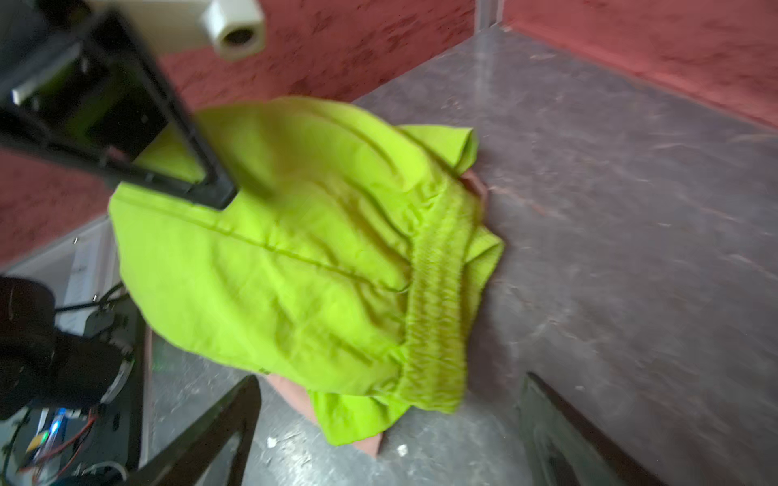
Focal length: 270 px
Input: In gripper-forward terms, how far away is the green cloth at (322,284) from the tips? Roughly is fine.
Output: 4 inches
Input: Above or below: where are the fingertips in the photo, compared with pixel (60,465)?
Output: Above
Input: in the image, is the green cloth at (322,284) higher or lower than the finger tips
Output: Higher
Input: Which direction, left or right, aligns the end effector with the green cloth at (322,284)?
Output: Left
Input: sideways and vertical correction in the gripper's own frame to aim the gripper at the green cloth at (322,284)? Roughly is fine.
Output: 2 inches left, then 1 inch down
